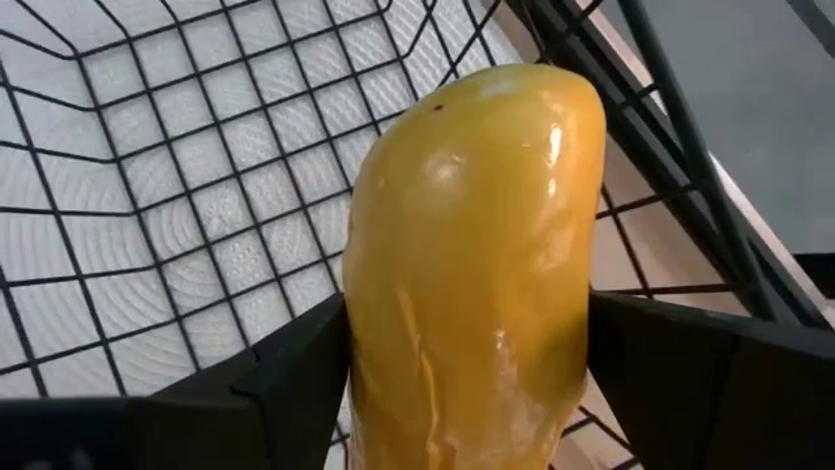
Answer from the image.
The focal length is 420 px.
Is 2 centimeters more than the distance from the fingertips to the yellow-orange oblong fruit? Return a boolean.
Answer: False
